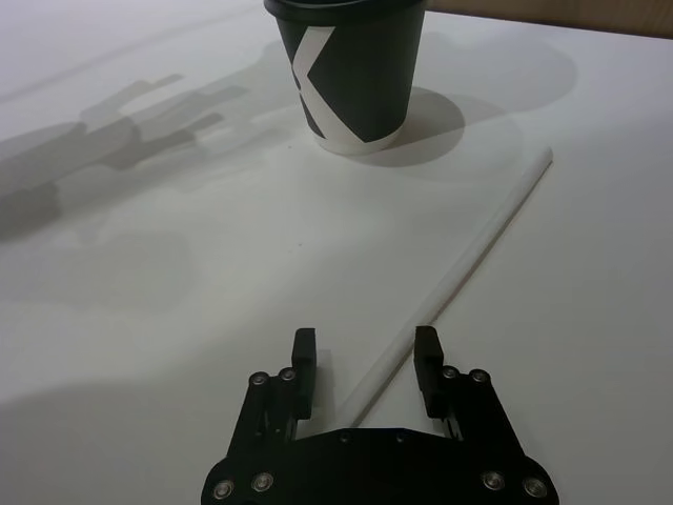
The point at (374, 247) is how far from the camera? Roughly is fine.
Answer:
It's roughly 222 millimeters from the lens.
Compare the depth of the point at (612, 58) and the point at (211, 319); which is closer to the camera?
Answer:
The point at (211, 319) is nearer the lens.
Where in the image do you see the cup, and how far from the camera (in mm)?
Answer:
(352, 74), 213 millimeters
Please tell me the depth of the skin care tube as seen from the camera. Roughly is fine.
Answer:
I can't answer that: there isn't a skin care tube in the photo.
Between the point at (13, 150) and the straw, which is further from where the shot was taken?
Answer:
Farther: the point at (13, 150)
